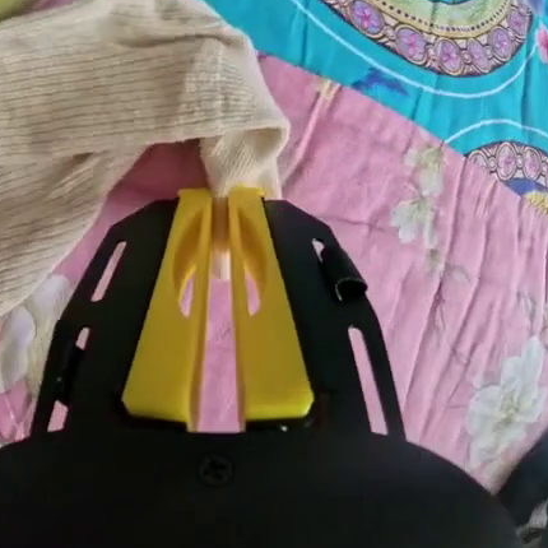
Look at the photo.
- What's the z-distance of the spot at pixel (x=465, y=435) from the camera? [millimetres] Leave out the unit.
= 294
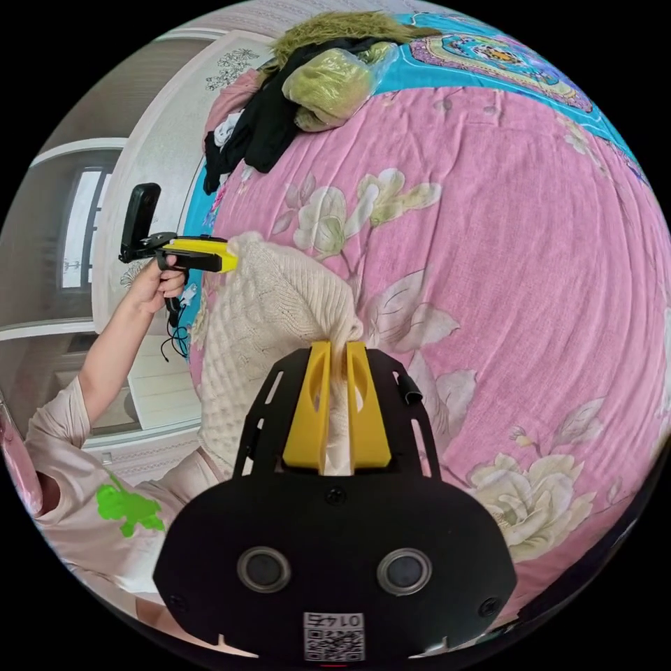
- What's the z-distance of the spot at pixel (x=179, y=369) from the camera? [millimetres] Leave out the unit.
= 1217
